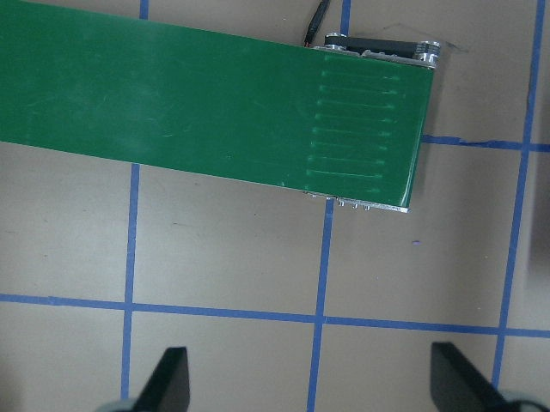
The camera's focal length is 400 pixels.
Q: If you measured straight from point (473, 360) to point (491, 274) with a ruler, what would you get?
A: About 11.6 centimeters, straight-line.
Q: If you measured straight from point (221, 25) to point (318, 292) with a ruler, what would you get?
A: About 35.2 centimeters, straight-line.
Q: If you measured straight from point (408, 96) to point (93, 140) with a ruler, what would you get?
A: About 33.7 centimeters, straight-line.
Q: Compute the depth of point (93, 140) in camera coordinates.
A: It's about 41.8 centimeters away.
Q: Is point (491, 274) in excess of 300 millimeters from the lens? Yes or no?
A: Yes.
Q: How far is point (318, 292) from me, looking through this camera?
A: Somewhere near 50.8 centimeters.
